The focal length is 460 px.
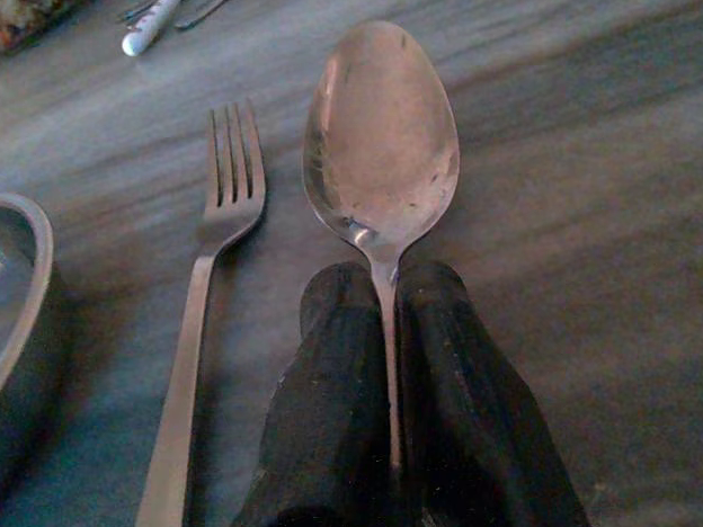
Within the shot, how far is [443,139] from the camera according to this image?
12.2 cm

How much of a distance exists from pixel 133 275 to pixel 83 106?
0.527 ft

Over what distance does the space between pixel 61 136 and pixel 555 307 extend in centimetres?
25.0

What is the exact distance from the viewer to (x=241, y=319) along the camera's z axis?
11.8cm

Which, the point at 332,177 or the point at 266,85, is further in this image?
the point at 266,85

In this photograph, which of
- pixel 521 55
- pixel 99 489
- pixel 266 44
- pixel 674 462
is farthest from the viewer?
pixel 266 44

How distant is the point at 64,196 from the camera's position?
19.0cm

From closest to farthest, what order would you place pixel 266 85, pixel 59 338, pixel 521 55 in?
pixel 59 338
pixel 521 55
pixel 266 85

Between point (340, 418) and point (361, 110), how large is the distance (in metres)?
0.087

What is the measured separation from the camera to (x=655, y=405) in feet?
0.257

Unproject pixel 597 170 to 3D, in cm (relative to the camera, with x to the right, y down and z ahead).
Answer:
(6.0, -2.3, 11.1)

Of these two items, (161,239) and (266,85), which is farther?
(266,85)

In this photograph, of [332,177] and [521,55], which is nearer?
[332,177]

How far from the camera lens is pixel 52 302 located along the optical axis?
0.116m

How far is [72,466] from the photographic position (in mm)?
108

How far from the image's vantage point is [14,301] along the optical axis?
143 mm

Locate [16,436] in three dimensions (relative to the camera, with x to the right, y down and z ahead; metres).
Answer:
(-0.077, 0.040, 0.104)

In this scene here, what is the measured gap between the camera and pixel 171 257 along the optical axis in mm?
143

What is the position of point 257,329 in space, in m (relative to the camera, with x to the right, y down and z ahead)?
(-0.024, 0.017, 0.115)

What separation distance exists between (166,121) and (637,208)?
18.7cm

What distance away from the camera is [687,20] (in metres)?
0.133

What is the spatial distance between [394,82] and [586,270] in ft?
0.222

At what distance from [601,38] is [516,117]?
1.66 inches
